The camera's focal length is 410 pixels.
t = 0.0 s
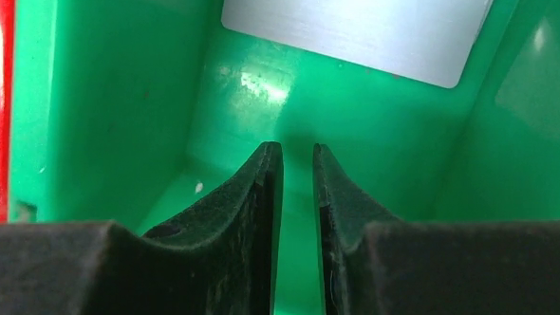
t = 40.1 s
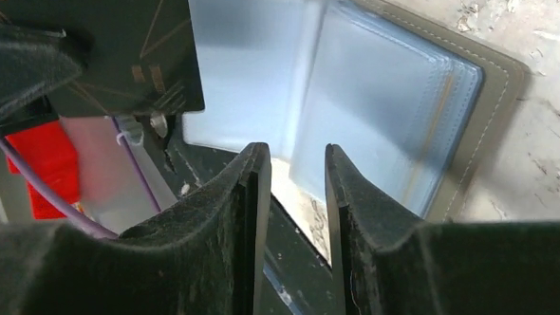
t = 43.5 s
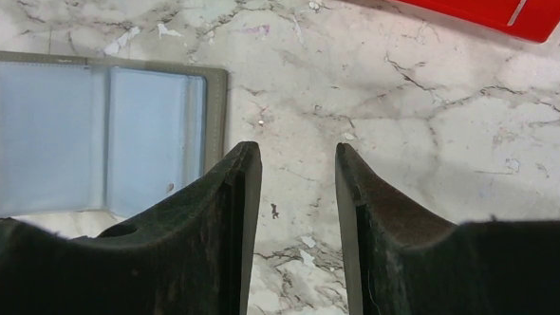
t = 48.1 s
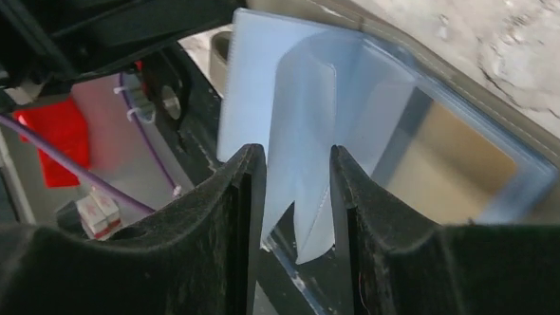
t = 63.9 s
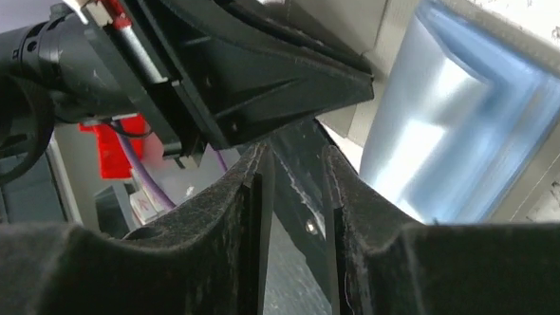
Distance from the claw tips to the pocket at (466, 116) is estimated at 7.0cm.
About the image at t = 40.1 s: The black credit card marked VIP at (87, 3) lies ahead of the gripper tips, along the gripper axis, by 1.5cm.
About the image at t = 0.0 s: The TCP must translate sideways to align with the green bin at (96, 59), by 4.1cm to the left.
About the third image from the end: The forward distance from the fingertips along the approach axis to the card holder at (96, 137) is 7.0cm.
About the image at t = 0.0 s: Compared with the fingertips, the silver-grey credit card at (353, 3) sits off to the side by 1.9cm to the right.
